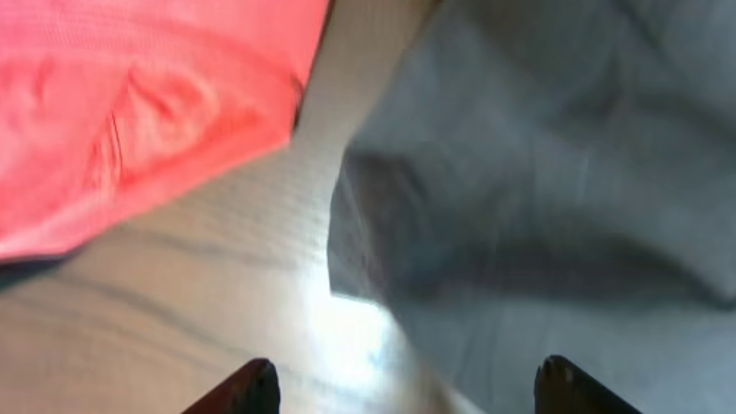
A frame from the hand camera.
Are my finger tips less than 74 mm off from the red T-shirt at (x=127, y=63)? nope
